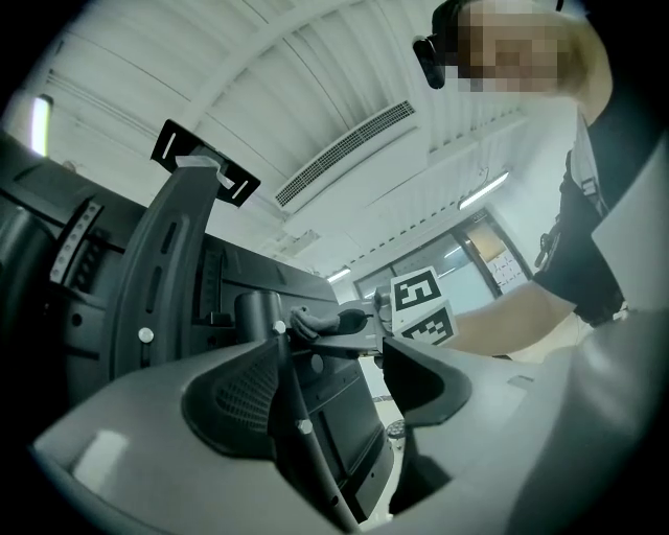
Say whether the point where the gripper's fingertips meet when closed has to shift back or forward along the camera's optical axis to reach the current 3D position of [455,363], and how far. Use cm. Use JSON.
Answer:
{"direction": "back", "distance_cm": 6.7}

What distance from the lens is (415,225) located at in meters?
3.040

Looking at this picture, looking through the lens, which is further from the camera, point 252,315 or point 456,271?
point 456,271

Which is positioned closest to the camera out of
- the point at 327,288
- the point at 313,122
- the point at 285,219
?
the point at 327,288

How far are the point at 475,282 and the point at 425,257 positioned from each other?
1178mm

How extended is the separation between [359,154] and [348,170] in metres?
0.177

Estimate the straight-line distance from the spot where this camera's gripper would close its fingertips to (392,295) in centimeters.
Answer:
10.3

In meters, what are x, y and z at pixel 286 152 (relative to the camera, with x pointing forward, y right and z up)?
(1.197, -0.408, 0.987)

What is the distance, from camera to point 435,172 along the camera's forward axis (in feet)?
6.211

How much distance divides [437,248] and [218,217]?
4009 millimetres

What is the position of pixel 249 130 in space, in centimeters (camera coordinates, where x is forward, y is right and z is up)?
(92.5, -65.3, 104.3)

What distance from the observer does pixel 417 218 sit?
2.851 meters

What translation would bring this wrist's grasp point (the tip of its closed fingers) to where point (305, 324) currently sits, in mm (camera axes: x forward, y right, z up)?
(83, -43, -25)

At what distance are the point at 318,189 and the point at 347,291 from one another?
279.0 centimetres

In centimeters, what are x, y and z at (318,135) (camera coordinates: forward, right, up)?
(114.7, -12.9, 111.6)

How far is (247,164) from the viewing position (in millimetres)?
1160

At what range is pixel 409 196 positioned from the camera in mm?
2231

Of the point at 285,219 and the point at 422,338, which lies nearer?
the point at 422,338

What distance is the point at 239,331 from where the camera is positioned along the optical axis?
131mm

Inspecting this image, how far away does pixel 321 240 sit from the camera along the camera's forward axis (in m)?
2.274

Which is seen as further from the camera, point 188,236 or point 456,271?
point 456,271

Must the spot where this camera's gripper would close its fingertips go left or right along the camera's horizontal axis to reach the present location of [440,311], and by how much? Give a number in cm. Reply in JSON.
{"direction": "right", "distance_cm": 9.9}

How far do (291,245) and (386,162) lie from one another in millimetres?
1727

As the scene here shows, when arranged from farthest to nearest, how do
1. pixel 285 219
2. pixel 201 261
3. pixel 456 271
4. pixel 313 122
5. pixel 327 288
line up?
pixel 456 271
pixel 285 219
pixel 313 122
pixel 327 288
pixel 201 261

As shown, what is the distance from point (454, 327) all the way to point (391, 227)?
2.979 m

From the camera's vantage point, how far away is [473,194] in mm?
1852

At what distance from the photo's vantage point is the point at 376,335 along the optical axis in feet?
0.584
